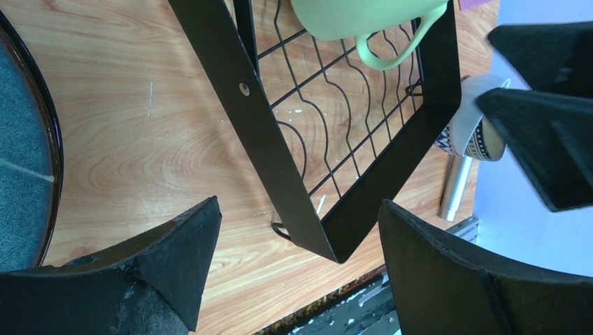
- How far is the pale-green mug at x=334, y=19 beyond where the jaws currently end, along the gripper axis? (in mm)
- 156 mm
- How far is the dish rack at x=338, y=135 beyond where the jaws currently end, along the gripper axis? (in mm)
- 158 mm
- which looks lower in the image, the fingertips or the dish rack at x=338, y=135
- The fingertips
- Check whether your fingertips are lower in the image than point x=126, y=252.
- No
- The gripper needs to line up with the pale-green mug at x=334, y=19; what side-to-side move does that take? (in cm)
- 2.6 cm to the right
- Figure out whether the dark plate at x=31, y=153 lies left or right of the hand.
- Left
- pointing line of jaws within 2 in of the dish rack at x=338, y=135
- No
